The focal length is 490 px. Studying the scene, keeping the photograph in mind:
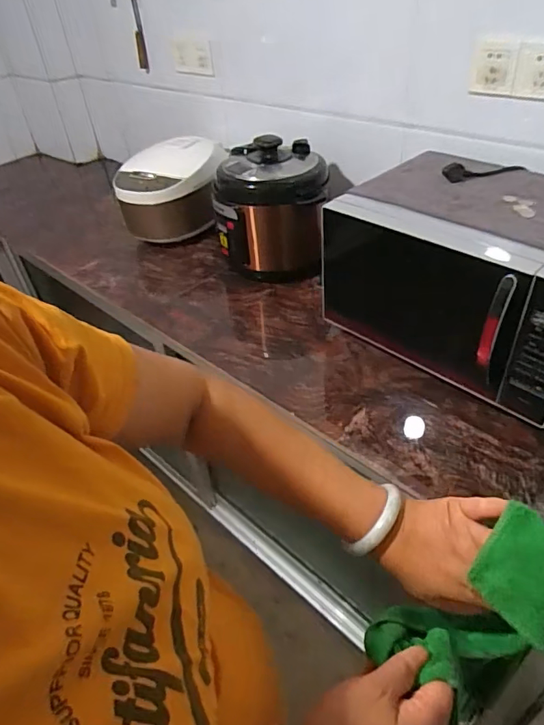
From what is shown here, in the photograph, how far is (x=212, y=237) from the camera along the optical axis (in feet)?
4.309

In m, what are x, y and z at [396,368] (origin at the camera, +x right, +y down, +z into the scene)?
(0.232, 0.012, 0.914)

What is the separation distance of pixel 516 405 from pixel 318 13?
43.81 inches

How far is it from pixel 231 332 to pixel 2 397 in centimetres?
82.1

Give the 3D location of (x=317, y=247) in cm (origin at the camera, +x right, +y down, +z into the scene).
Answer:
(10.0, -25.3, 107.9)

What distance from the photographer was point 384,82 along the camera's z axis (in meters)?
1.382

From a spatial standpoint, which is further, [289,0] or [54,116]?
[54,116]

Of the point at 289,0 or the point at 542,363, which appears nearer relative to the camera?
the point at 542,363

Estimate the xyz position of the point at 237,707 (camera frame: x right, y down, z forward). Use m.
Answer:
(-0.024, 0.239, 0.339)

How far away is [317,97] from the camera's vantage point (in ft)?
5.144

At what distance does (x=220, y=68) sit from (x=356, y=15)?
1.874 feet

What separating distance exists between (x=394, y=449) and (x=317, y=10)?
3.719 feet

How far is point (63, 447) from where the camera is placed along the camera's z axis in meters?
0.275

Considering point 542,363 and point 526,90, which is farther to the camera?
point 526,90

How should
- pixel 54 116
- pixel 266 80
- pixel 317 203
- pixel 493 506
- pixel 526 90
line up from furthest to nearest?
pixel 54 116 > pixel 266 80 > pixel 317 203 > pixel 526 90 > pixel 493 506

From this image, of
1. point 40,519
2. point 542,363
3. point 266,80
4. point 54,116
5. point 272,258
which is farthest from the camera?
point 54,116

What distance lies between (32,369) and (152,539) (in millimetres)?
124

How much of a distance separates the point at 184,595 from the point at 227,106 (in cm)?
145.3

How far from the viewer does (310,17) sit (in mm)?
1279

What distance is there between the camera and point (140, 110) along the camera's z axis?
168.6 cm

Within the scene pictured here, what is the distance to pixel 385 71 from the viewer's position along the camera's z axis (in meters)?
1.339

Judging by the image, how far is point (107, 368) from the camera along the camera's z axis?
1.128ft

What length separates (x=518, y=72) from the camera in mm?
832
